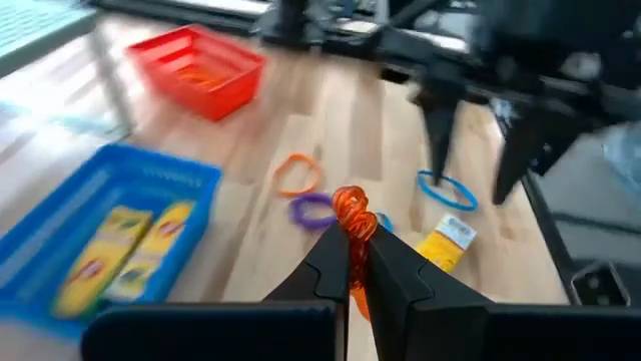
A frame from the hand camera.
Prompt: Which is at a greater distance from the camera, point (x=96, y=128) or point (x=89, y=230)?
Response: Point (x=96, y=128)

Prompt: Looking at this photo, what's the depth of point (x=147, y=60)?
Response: 39.2 centimeters

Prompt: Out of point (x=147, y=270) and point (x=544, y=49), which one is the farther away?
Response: Point (x=147, y=270)

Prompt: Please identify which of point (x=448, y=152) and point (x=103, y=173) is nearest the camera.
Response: Point (x=448, y=152)

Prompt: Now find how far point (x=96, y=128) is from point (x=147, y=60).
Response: 10.2 centimeters

